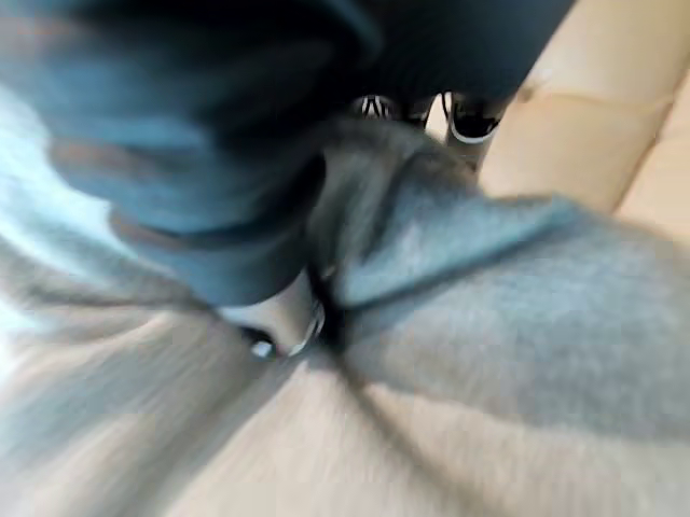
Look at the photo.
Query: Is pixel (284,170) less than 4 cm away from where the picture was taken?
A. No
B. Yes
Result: A
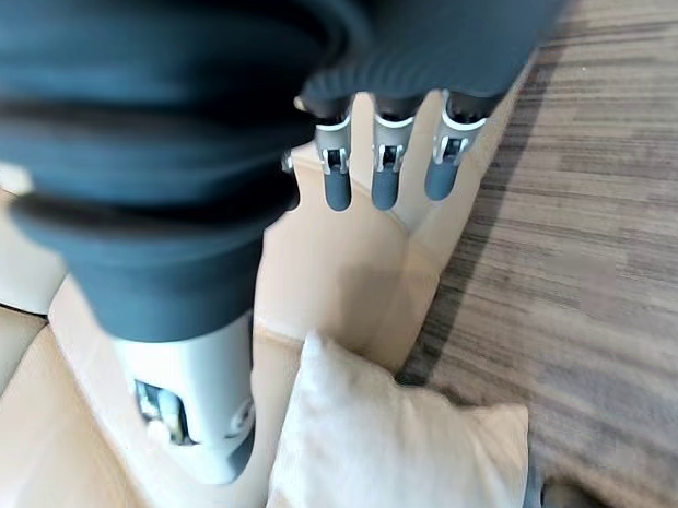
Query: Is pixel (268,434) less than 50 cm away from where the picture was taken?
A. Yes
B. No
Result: A
